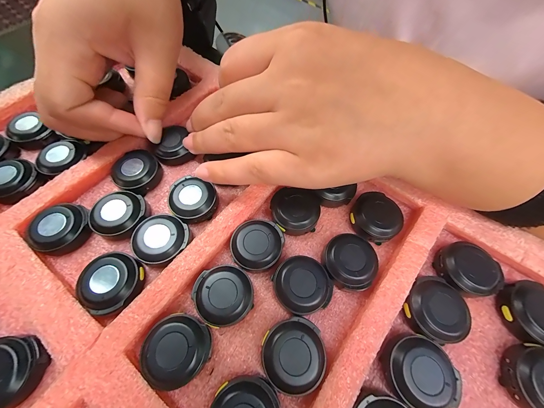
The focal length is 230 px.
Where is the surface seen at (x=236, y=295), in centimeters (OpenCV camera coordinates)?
(-1.8, 4.6, 11.5)

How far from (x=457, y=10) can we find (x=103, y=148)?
9.66 inches

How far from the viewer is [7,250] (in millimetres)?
121

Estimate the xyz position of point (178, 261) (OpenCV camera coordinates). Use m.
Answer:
(-0.050, 0.031, 0.123)

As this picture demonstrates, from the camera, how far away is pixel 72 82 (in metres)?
0.117

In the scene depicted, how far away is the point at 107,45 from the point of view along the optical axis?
0.122 meters

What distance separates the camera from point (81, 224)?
0.132 metres

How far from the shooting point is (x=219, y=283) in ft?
0.390

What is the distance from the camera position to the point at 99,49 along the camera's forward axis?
0.121 meters

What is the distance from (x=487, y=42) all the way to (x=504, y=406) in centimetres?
19.7

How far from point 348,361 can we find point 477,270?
0.286 feet

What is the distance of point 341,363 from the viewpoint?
10.4cm

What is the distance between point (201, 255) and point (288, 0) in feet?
8.927

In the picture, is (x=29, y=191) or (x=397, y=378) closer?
(x=397, y=378)

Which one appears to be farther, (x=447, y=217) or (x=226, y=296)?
(x=447, y=217)

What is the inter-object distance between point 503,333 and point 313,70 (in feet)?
0.535

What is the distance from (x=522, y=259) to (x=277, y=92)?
162 mm

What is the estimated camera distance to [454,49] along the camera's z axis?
0.493 feet

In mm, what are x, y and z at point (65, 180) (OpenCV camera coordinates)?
(-128, -14, 142)

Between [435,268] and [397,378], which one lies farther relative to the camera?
[435,268]

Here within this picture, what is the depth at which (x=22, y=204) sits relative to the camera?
133 mm
